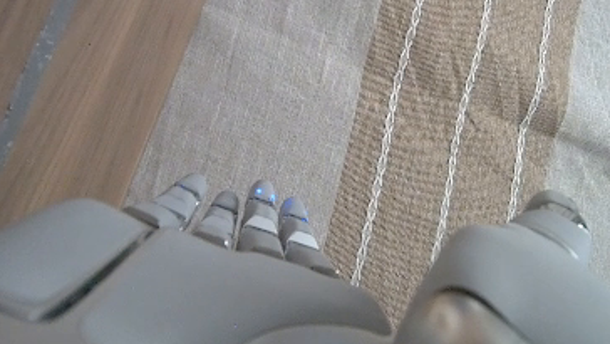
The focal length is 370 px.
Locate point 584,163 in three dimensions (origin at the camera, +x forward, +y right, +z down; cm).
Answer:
(56.5, 44.3, -1.3)

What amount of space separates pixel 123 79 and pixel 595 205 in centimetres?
67.7

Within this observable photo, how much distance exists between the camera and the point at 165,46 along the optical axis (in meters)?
0.42

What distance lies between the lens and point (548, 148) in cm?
56.1

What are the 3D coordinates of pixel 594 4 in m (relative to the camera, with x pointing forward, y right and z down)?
(0.581, 0.478, -0.256)

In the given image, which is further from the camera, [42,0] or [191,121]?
[191,121]

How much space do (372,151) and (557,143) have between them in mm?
302

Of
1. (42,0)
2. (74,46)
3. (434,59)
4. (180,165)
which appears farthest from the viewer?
(434,59)

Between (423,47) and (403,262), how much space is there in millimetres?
289

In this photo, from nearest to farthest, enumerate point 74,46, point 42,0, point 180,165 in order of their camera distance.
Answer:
point 42,0 < point 74,46 < point 180,165

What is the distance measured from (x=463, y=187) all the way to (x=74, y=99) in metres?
0.48

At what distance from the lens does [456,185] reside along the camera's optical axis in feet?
1.76

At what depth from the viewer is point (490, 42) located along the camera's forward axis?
0.55 metres

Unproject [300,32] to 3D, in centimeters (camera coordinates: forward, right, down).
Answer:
(51.8, -0.4, -18.0)

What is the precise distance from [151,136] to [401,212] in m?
0.34

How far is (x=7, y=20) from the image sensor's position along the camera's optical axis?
193 millimetres

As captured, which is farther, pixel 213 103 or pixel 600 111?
pixel 600 111

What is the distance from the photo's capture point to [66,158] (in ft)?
0.98

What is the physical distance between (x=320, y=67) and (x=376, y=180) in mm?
165

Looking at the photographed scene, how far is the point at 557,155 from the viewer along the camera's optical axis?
1.844 feet

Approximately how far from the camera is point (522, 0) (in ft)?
1.84

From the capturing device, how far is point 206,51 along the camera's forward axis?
49.8 centimetres

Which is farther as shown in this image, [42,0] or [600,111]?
[600,111]
